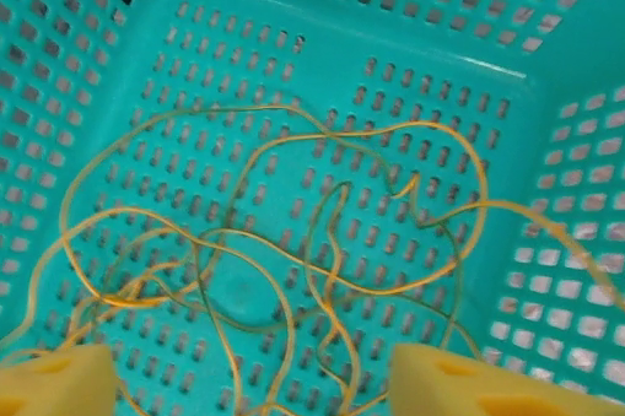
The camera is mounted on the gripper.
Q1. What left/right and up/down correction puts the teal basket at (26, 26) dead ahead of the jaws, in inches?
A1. left 3.5, then up 1.9

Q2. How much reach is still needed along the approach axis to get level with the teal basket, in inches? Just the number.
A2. 5.0

